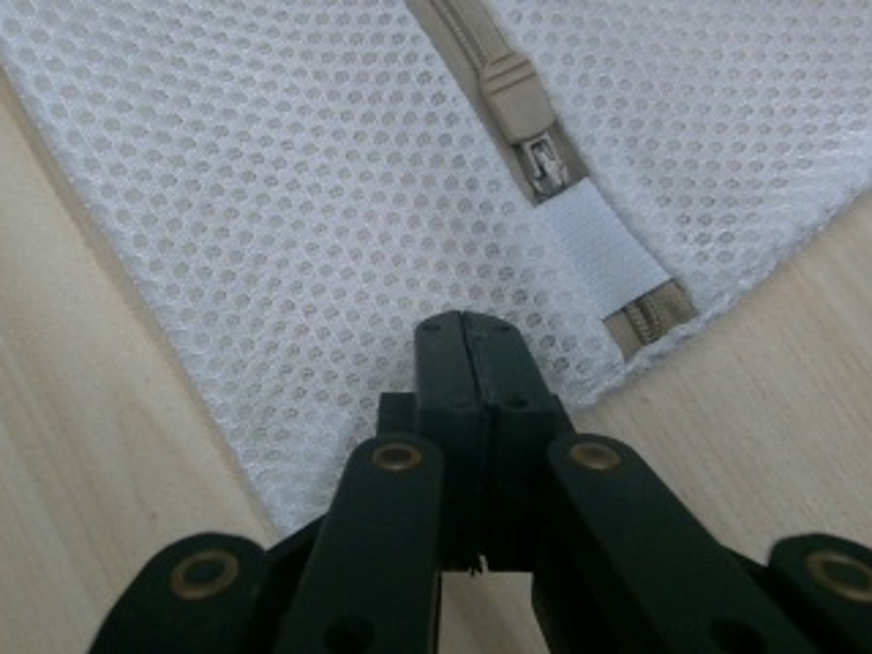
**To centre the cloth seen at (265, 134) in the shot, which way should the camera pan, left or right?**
left

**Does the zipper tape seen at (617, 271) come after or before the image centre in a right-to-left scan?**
before

